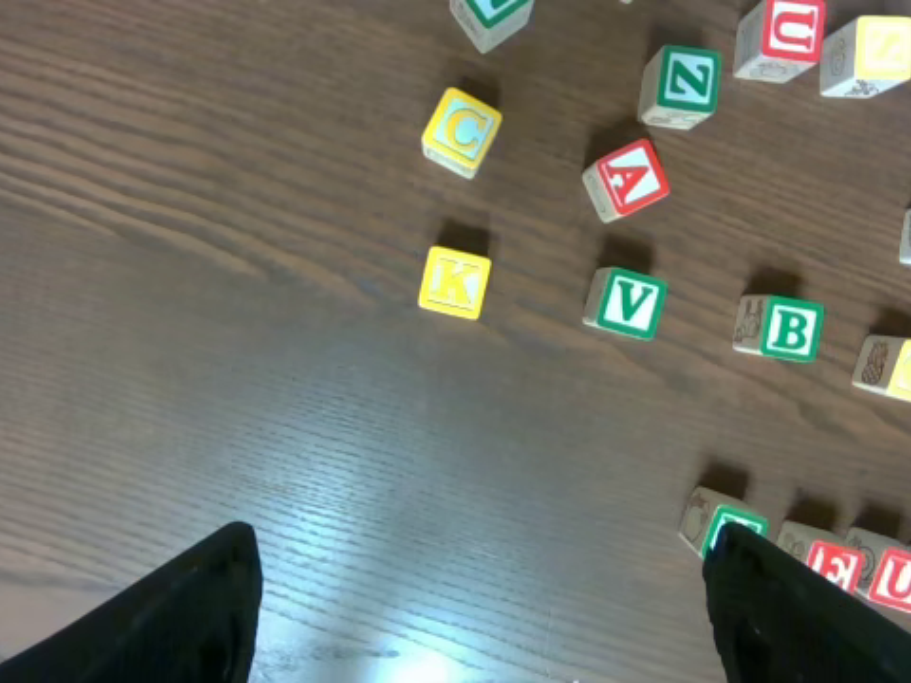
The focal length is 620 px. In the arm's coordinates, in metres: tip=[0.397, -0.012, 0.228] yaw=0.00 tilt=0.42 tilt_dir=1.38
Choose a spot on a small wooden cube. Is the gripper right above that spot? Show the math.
Small wooden cube: pixel (868, 48)
Where the gripper would land: (439, 384)
Gap right in the picture ≈ 0.208 m
Gap up in the picture ≈ 0.170 m
Picture right, in the arm's axes = (cos(yaw), sin(yaw)) = (cos(0.00), sin(0.00)) = (1.000, 0.000)
Picture up, in the arm's axes = (-sin(yaw), cos(yaw)) = (0.000, 1.000)
Move = gap right · picture right + gap up · picture up = 0.208 · (1.000, 0.000) + 0.170 · (0.000, 1.000) = (0.208, 0.170) m
Target = tip + move = (0.397, -0.012) + (0.208, 0.170) = (0.605, 0.158) m
Length of the move = √(0.208² + 0.170²) = 0.269 m
Lined up (within 0.02 m)? 0.269 ≥ 0.02, so no
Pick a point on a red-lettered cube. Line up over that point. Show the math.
Red-lettered cube: pixel (623, 179)
Where the gripper would land: (439, 384)
Gap right in the picture ≈ 0.087 m
Gap up in the picture ≈ 0.103 m
Picture right, in the arm's axes = (cos(yaw), sin(yaw)) = (cos(0.00), sin(0.00)) = (1.000, 0.000)
Picture up, in the arm's axes = (-sin(yaw), cos(yaw)) = (0.000, 1.000)
Move = gap right · picture right + gap up · picture up = 0.087 · (1.000, 0.000) + 0.103 · (0.000, 1.000) = (0.087, 0.103) m
Target = tip + move = (0.397, -0.012) + (0.087, 0.103) = (0.484, 0.091) m
Length of the move = √(0.087² + 0.103²) = 0.135 m
Lined up already (within 0.02 m)? 0.135 ≥ 0.02, so no
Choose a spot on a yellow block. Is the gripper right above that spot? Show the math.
Yellow block: pixel (456, 268)
Where the gripper would land: (439, 384)
Gap right in the picture ≈ 0.007 m
Gap up in the picture ≈ 0.059 m
Picture right, in the arm's axes = (cos(yaw), sin(yaw)) = (cos(0.00), sin(0.00)) = (1.000, 0.000)
Picture up, in the arm's axes = (-sin(yaw), cos(yaw)) = (0.000, 1.000)
Move = gap right · picture right + gap up · picture up = 0.007 · (1.000, 0.000) + 0.059 · (0.000, 1.000) = (0.007, 0.059) m
Target = tip + move = (0.397, -0.012) + (0.007, 0.059) = (0.404, 0.047) m
Length of the move = √(0.007² + 0.059²) = 0.059 m
Lined up (within 0.02 m)? 0.059 ≥ 0.02, so no
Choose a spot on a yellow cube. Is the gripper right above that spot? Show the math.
Yellow cube: pixel (464, 126)
Where the gripper would land: (439, 384)
Gap right in the picture ≈ 0.010 m
Gap up in the picture ≈ 0.126 m
Picture right, in the arm's axes = (cos(yaw), sin(yaw)) = (cos(0.00), sin(0.00)) = (1.000, 0.000)
Picture up, in the arm's axes = (-sin(yaw), cos(yaw)) = (0.000, 1.000)
Move = gap right · picture right + gap up · picture up = 0.010 · (1.000, 0.000) + 0.126 · (0.000, 1.000) = (0.010, 0.126) m
Target = tip + move = (0.397, -0.012) + (0.010, 0.126) = (0.407, 0.114) m
Length of the move = √(0.010² + 0.126²) = 0.126 m
Lined up (within 0.02 m)? 0.126 ≥ 0.02, so no
